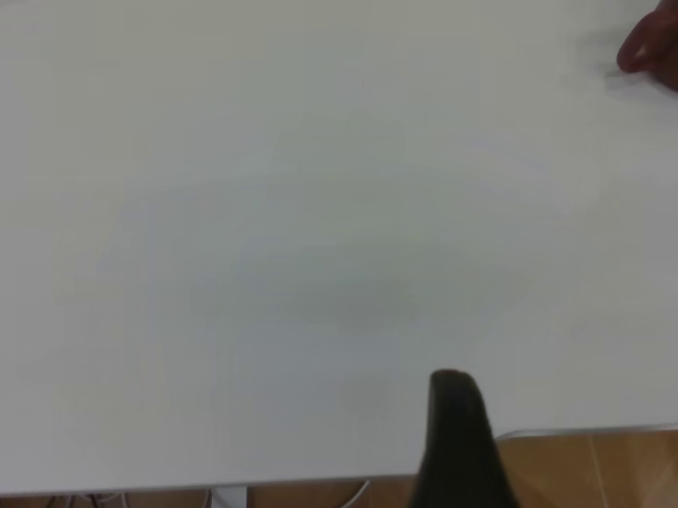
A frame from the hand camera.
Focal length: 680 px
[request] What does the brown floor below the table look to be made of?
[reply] Wood or wood-look flooring
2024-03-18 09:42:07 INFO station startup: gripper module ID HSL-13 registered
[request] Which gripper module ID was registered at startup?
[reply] The registered gripper module ID was HSL-13.
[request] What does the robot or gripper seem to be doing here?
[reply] Hovering over a mostly empty table
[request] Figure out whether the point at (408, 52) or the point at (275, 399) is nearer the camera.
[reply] The point at (275, 399).
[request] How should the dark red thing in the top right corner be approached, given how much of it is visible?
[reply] Move the camera to see it fully first
